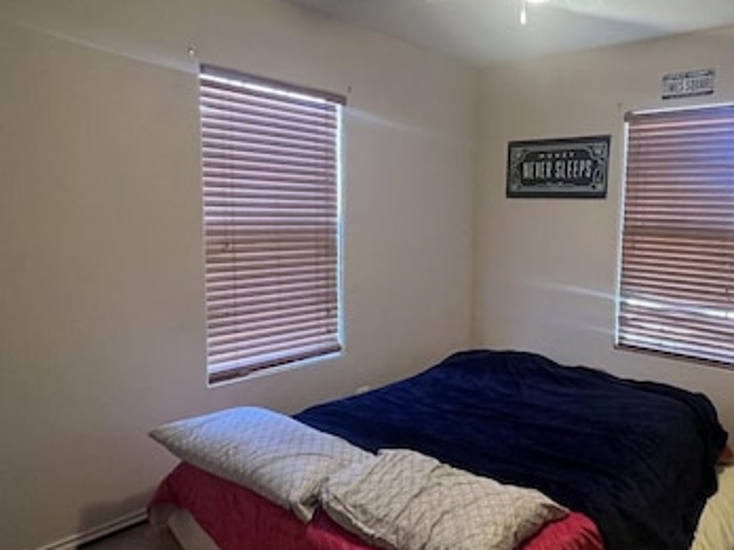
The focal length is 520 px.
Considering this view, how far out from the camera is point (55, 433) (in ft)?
7.85

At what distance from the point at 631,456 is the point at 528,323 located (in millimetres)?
1822

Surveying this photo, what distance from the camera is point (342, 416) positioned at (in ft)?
7.72

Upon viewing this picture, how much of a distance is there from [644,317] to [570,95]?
1501 millimetres

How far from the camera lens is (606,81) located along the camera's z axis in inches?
117

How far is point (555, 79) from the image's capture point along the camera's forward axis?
10.6 ft

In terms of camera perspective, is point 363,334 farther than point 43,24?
Yes

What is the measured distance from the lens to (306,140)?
2.98 metres

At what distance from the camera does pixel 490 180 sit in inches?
145

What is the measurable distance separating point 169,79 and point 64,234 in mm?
783

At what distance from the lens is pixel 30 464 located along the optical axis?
2.35m

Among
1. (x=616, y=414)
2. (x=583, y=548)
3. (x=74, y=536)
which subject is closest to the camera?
(x=583, y=548)

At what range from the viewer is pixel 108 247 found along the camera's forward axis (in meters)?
2.45

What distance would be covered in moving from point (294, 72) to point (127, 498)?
2136 millimetres

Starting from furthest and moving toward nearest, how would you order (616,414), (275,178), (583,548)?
(275,178) → (616,414) → (583,548)

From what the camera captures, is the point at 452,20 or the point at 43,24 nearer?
the point at 43,24

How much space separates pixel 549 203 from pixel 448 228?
729 mm

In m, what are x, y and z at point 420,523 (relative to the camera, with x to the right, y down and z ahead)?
(0.16, 0.67, 1.42)

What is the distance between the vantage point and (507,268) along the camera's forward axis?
3614 mm

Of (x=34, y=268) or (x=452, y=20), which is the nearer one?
(x=34, y=268)

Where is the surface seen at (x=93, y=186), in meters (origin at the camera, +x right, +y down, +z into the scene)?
(-1.02, -0.36, 2.40)

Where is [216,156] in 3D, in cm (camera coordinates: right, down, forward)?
(-65, -56, 270)

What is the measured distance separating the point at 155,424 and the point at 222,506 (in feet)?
2.52
